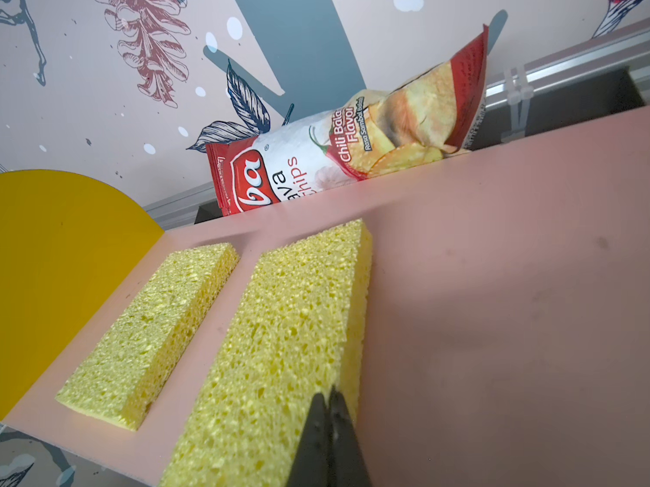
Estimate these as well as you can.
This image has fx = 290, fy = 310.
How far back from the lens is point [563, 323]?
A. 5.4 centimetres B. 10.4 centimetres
B.

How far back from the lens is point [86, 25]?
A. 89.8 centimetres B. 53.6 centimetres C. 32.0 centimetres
C.

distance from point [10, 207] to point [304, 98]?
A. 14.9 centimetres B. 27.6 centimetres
B.

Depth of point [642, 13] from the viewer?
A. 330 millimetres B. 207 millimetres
B.

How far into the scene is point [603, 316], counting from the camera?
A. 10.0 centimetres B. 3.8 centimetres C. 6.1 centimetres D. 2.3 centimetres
A.

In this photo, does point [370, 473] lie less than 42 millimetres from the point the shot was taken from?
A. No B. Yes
A.

